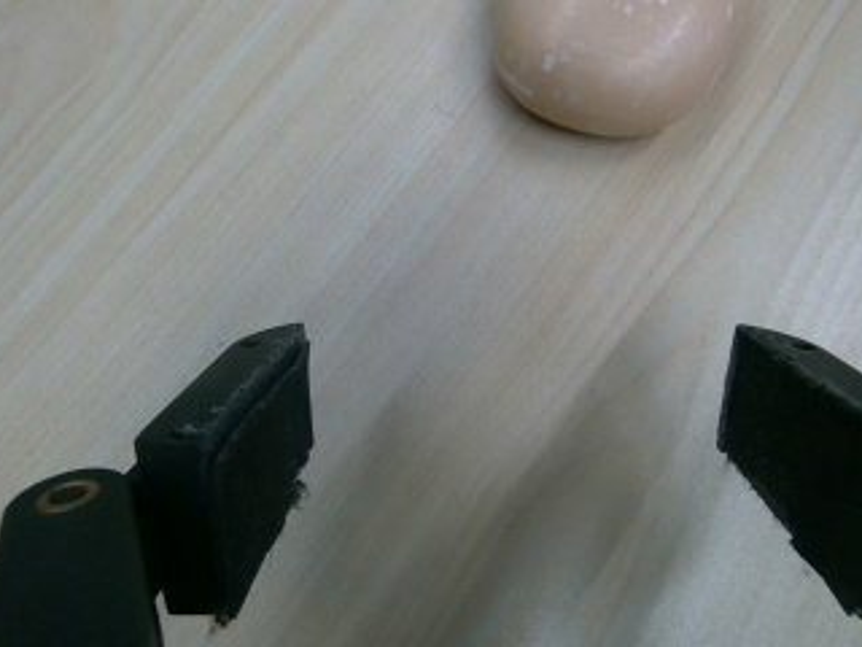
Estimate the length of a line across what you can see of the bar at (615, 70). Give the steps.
Real size ≈ 4.8 cm
Endpoints: (496, 70), (715, 70)
Size in the image = 715 - 496 = 219 px
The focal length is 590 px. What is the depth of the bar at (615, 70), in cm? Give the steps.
Depth = focal length · real size / size in the image = 590 · 4.8 / 219 = 12.9 cm
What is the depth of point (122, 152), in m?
0.15
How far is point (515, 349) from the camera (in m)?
0.13
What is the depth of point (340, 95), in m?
0.15
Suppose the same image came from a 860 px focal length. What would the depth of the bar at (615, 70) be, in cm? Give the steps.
Depth = focal length · real size / size in the image = 860 · 4.8 / 219 = 18.8 cm
